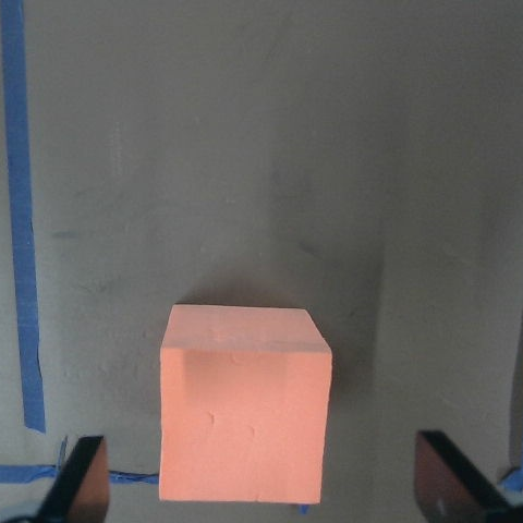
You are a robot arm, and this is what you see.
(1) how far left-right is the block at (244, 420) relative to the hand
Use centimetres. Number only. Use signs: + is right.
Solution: -0.3
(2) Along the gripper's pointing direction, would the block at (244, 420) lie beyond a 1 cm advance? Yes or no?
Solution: Yes
